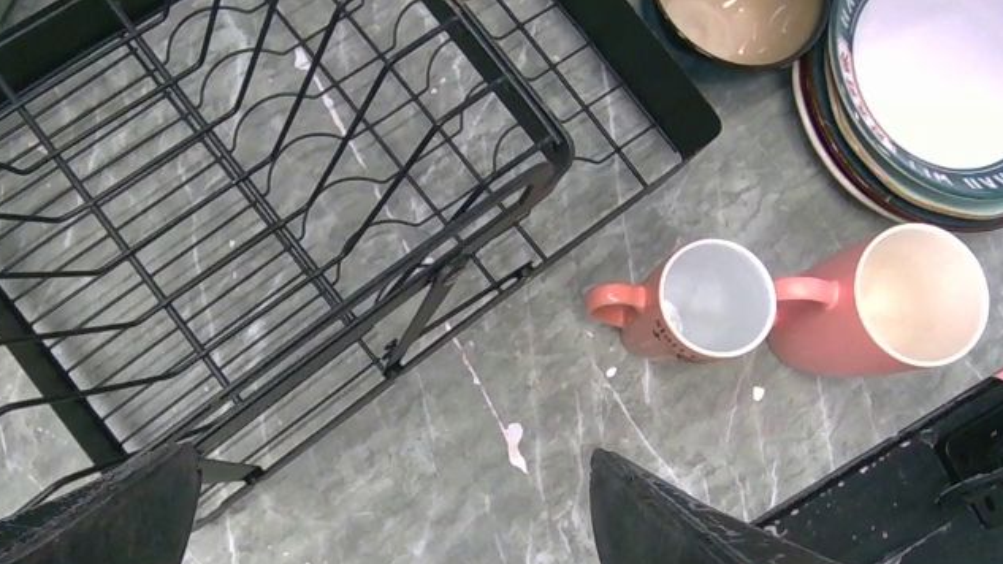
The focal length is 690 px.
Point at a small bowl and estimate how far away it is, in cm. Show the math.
Pixel: (753, 34)
Edge pixels: (675, 33), (821, 33)
Apparent span = 821 - 675 = 146 px
True span ~ 9.1 cm
Depth = focal length * true span / apparent span = 690 * 9.1 / 146 = 43.0 cm
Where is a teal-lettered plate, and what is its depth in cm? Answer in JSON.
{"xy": [959, 70], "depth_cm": 47.6}
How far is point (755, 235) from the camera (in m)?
0.485
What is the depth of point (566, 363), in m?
0.457
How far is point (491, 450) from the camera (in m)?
0.444
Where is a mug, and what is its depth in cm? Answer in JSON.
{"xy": [693, 316], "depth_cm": 45.2}
